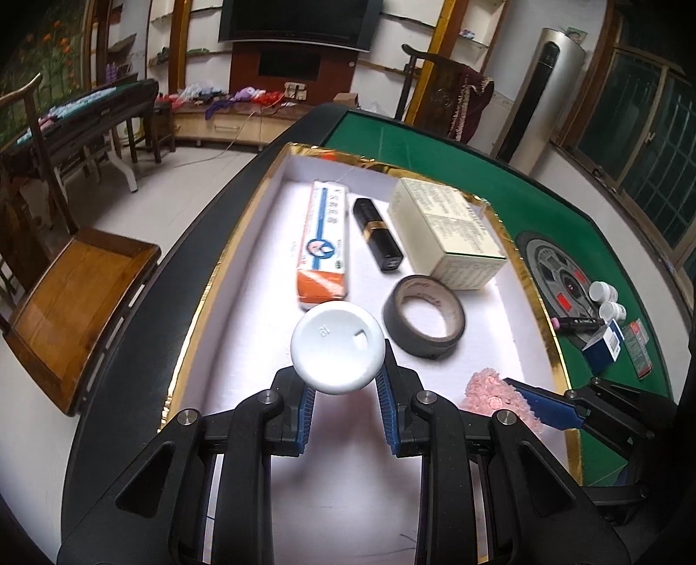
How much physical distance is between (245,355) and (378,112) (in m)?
2.12

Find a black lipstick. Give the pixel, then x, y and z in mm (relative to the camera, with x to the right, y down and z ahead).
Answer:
(377, 235), at (24, -38, 202)

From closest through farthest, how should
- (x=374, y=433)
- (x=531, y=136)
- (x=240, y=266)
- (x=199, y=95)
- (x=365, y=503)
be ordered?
(x=365, y=503), (x=374, y=433), (x=240, y=266), (x=531, y=136), (x=199, y=95)

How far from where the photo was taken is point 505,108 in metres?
1.45

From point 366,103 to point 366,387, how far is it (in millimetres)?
2147

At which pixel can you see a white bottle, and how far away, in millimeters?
(337, 348), 71 millimeters

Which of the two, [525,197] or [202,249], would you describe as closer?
[202,249]

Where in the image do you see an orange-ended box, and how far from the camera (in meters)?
(326, 244), 0.176 meters

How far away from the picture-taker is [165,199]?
1258 mm

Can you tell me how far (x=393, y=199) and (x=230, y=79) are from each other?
7.768ft

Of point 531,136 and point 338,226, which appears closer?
point 338,226

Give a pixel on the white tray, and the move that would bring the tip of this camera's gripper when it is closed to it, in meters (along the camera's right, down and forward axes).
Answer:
(244, 278), offset (-0.065, -0.039, 0.035)

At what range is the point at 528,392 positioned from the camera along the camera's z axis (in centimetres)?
10.9

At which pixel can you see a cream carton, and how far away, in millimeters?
(448, 233), 183 millimeters

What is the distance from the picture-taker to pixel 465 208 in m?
0.22

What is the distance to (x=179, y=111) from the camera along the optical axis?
1.46m

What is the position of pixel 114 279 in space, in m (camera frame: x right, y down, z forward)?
(-0.483, -0.012, 0.408)

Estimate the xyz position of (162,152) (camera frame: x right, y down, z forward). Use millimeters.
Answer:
(-1471, -1058, 1590)

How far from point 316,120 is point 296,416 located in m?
0.47

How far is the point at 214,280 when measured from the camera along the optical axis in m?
0.12

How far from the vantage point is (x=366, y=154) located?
1.146 ft

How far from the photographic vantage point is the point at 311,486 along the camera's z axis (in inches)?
3.97
